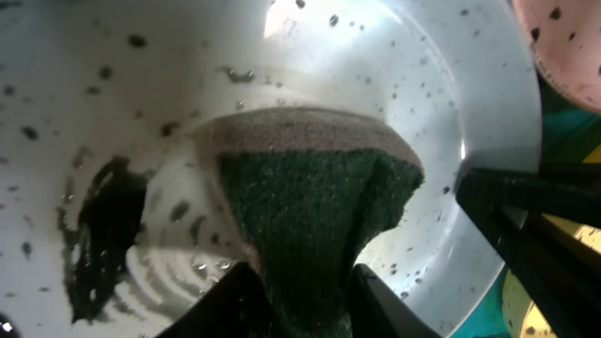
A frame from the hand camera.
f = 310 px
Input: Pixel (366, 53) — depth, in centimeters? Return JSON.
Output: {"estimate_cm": 8.7}
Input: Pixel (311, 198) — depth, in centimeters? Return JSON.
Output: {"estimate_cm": 6.8}
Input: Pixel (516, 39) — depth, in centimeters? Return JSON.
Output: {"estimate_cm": 7.5}
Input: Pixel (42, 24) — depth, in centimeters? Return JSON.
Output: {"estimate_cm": 6.5}
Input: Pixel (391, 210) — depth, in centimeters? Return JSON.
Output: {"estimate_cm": 7.6}
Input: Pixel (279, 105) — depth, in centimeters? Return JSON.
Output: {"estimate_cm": 8.6}
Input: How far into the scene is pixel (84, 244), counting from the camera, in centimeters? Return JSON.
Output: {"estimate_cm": 8.7}
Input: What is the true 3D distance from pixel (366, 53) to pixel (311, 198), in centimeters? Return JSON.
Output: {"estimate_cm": 4.7}
